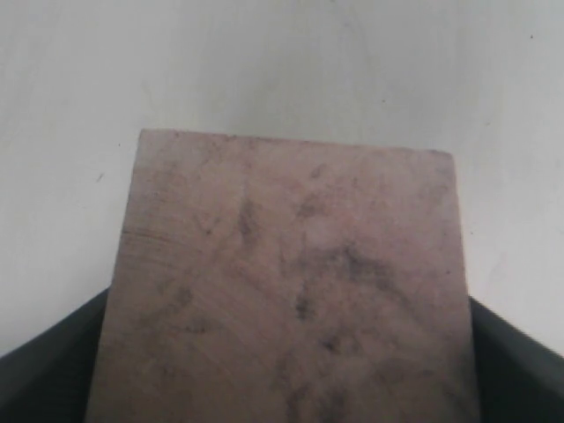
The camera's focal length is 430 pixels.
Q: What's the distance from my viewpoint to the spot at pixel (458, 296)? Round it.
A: The camera is 0.09 m from the spot at pixel (458, 296).
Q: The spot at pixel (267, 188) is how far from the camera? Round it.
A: Somewhere near 0.09 m.
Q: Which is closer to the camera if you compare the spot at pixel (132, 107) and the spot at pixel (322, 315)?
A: The spot at pixel (322, 315) sits closer.
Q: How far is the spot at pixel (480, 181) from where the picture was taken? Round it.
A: I'd say 0.18 m.
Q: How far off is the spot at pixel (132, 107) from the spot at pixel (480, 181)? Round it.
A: Approximately 0.16 m.
